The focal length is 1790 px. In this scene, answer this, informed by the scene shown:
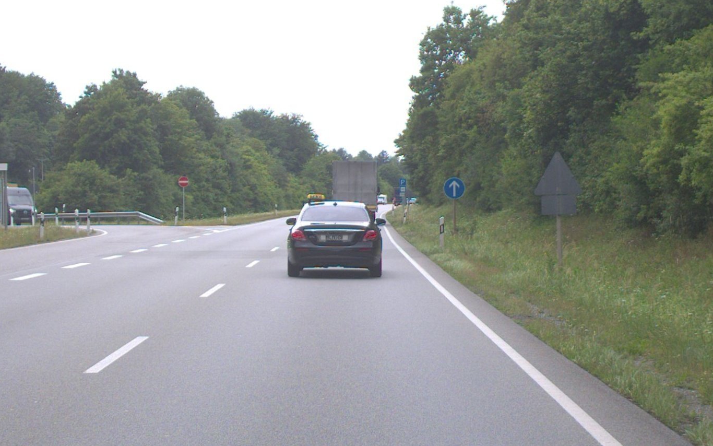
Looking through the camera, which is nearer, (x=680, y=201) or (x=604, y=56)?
(x=680, y=201)

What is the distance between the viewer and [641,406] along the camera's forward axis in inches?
523

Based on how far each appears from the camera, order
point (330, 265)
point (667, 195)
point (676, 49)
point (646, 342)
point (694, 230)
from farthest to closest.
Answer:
point (676, 49)
point (667, 195)
point (694, 230)
point (330, 265)
point (646, 342)

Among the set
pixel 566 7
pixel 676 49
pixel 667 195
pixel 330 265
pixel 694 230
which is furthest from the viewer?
pixel 566 7

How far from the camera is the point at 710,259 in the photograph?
31.0 metres

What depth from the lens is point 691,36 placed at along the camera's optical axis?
131ft

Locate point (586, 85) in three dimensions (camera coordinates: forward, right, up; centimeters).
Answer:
(4760, 612, 362)

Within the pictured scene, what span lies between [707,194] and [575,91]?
1457 cm

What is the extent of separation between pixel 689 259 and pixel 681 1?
11757mm

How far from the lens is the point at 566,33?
157ft

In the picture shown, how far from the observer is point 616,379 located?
49.6ft

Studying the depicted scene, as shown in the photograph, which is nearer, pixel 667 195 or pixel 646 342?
pixel 646 342

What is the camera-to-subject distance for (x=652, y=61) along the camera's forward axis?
4457 cm

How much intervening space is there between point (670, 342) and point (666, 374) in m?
2.78

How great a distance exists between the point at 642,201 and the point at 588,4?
1162 cm

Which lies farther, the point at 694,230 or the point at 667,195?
the point at 667,195

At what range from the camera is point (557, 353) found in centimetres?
1793

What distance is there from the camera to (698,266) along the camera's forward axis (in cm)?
3084

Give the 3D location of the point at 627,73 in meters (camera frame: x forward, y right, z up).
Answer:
(46.05, 6.99, 3.81)

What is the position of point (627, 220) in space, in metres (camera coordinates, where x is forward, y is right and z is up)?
(46.81, 7.10, 0.07)

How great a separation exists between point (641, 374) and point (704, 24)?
2578cm

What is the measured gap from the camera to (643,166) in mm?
37747

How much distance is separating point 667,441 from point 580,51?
1453 inches
